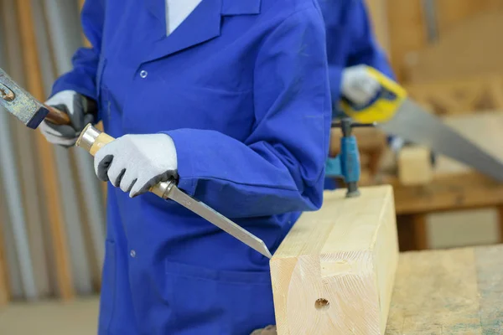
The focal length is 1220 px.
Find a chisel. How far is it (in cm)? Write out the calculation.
Pixel: (178, 196)
Endpoints: (81, 132), (271, 255)
Apparent size = sqrt((271 - 81)^2 + (255 - 132)^2) = 226 px
Actual size: about 29.5 cm
Depth = focal length * actual size / apparent size = 1220 * 29.5 / 226 = 159.2 cm
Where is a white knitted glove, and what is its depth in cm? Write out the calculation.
Pixel: (137, 162)
Endpoints: (95, 168), (176, 156)
Apparent size = sqrt((176 - 95)^2 + (168 - 156)^2) = 82 px
Actual size: about 10.5 cm
Depth = focal length * actual size / apparent size = 1220 * 10.5 / 82 = 156.2 cm
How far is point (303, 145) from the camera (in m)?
1.650
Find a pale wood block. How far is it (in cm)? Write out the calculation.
Pixel: (415, 166)
Endpoints: (412, 146), (417, 184)
Apparent size = sqrt((417 - 412)^2 + (184 - 146)^2) = 38 px
Actual size: about 9.3 cm
Depth = focal length * actual size / apparent size = 1220 * 9.3 / 38 = 298.6 cm
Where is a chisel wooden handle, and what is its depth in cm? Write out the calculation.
Pixel: (103, 139)
Endpoints: (81, 132), (168, 193)
Apparent size = sqrt((168 - 81)^2 + (193 - 132)^2) = 106 px
Actual size: about 13.9 cm
Depth = focal length * actual size / apparent size = 1220 * 13.9 / 106 = 160.0 cm
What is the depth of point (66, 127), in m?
1.867
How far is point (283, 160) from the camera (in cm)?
164.4
